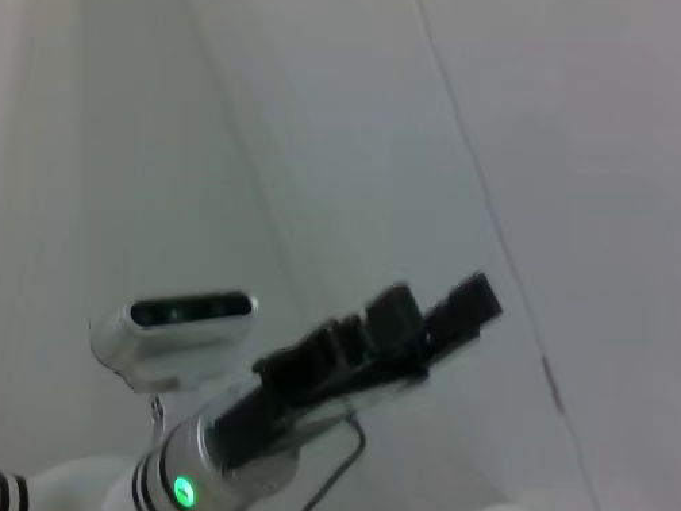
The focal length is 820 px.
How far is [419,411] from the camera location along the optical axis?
31.68 inches

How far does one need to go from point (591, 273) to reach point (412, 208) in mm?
202

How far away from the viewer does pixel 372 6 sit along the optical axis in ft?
2.152

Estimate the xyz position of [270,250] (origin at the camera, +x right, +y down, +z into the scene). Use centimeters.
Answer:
(-8.5, -0.6, 99.8)

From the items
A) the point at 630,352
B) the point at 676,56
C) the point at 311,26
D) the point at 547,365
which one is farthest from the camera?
the point at 311,26

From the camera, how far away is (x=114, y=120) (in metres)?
0.937

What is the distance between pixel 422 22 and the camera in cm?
60.0

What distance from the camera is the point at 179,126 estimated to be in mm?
966

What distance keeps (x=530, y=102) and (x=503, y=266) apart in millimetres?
130

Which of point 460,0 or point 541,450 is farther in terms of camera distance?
point 541,450

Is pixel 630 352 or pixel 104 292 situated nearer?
pixel 630 352

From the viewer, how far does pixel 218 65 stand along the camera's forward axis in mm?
983

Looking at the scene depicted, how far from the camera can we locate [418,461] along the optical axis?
2.758 feet

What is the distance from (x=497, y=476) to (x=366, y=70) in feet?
1.196

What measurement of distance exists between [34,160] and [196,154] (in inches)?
7.15

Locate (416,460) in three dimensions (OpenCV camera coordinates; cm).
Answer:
(7.8, 21.1, 84.3)

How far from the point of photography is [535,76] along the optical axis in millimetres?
507

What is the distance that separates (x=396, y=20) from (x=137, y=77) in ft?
1.399

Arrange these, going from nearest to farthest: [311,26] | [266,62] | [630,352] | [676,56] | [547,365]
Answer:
[676,56], [630,352], [547,365], [311,26], [266,62]

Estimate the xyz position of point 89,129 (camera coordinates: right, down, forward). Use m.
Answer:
(-0.284, -0.143, 0.926)

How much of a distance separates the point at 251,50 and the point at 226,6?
7.3cm

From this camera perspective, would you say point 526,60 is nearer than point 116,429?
Yes

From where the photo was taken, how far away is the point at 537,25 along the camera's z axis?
0.494 meters
